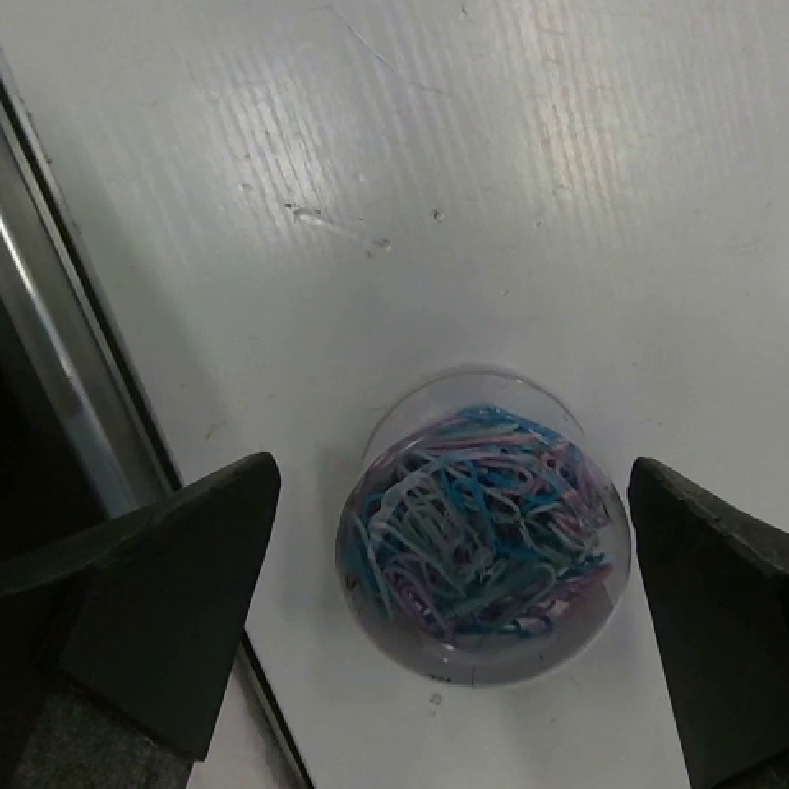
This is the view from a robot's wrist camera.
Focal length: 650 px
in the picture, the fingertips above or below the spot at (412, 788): above
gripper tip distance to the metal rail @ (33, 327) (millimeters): 112
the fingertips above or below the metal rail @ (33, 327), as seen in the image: below
